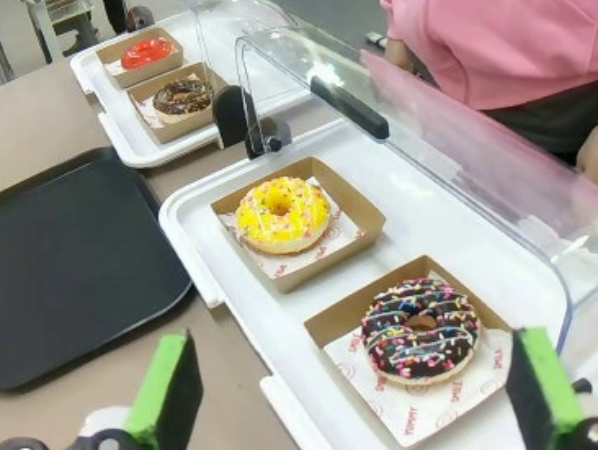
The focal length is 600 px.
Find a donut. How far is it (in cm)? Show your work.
Location: (419, 324)
Edge pixels: (361, 331), (479, 331)
Span in the image = 479 - 361 = 118 px
True span ≈ 9.2 cm
Distance = focal length · true span / span in the image = 600 · 9.2 / 118 = 46.8 cm
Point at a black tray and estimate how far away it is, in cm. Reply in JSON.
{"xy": [66, 262], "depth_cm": 65.8}
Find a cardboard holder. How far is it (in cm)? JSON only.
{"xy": [353, 205], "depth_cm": 59.1}
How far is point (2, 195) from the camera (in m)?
0.784
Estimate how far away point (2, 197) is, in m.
0.784
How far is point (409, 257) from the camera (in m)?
0.542
